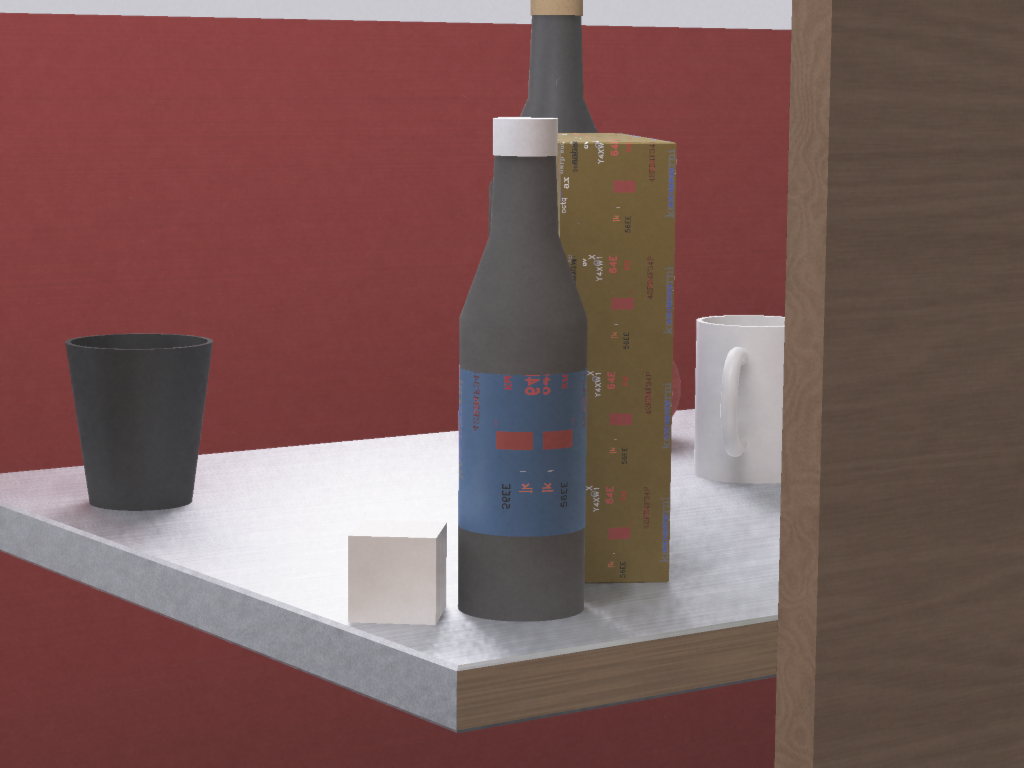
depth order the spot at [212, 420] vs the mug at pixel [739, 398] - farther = spot at [212, 420]
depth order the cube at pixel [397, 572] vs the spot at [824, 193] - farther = cube at pixel [397, 572]
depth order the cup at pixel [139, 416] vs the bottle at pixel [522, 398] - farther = cup
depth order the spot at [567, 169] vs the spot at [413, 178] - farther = spot at [413, 178]
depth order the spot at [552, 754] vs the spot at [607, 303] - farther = spot at [552, 754]
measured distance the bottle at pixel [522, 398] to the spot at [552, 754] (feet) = 3.4
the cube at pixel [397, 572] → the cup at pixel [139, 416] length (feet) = 1.1
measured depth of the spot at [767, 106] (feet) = 7.2
